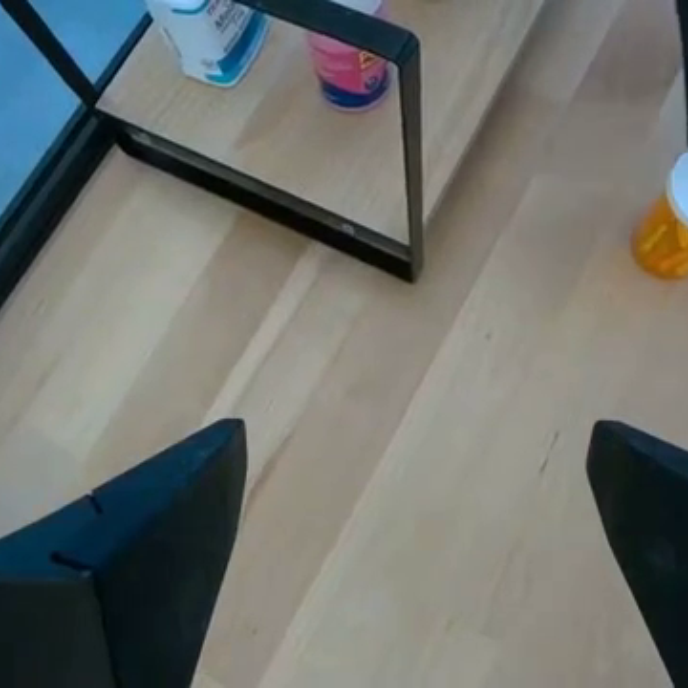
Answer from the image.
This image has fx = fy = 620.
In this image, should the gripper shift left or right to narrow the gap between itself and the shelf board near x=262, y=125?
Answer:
left
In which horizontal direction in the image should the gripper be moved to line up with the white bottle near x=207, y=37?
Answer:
left
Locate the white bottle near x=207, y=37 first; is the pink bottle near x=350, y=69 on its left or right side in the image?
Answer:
right
